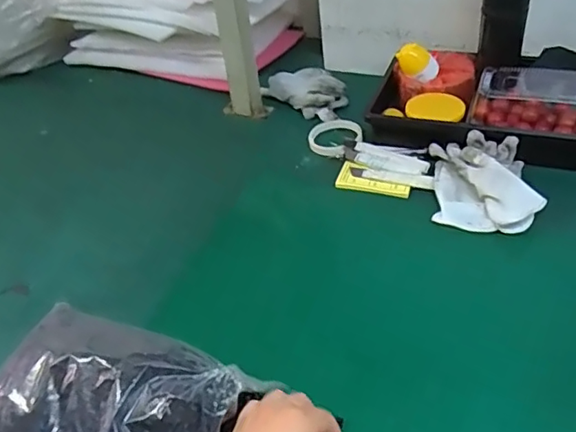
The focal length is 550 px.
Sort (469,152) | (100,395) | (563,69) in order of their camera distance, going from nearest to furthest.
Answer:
(100,395) < (469,152) < (563,69)

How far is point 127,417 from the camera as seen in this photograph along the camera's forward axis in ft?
1.536

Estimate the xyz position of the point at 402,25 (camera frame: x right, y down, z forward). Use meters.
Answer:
(0.223, -0.368, 1.058)

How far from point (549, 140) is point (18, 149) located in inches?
39.04

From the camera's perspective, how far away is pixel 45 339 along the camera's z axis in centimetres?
56.8

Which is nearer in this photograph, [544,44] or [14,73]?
[544,44]

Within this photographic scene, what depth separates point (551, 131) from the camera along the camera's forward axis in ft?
2.573

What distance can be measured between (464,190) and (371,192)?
0.425ft

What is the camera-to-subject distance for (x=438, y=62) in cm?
93.1

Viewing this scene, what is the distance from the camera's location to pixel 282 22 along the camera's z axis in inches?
50.67

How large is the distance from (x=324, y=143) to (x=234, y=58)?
0.723 ft

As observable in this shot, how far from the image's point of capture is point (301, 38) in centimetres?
127.0

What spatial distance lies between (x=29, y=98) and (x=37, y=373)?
883mm

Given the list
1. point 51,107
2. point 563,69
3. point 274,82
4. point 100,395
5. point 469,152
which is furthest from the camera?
point 51,107

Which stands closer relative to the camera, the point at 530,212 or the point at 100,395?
the point at 100,395

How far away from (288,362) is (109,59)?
3.088ft

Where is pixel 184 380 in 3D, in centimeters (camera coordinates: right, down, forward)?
(-9.0, 14.3, 48.7)

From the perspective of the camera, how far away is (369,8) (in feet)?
3.472

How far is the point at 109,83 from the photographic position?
4.037ft

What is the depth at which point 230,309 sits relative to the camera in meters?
0.621

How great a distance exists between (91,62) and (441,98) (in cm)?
80.5

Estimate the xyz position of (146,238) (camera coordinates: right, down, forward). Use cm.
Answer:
(-19.9, 3.2, 79.1)

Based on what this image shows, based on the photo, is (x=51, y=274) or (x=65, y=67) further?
(x=65, y=67)
